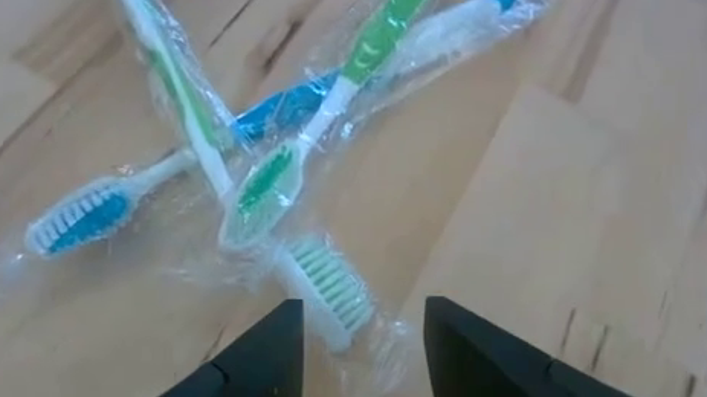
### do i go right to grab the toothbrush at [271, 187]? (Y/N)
N

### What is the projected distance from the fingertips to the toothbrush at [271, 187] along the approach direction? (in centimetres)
2.7 centimetres

